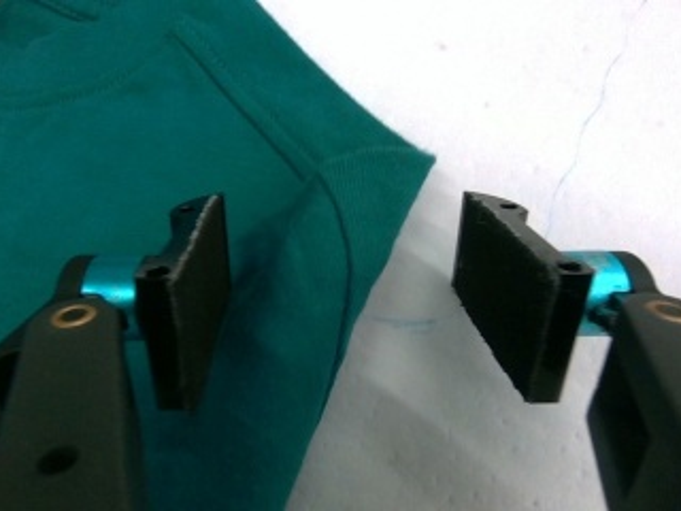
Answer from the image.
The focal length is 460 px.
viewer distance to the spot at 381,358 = 10cm
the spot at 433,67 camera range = 13cm
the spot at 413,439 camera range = 10cm
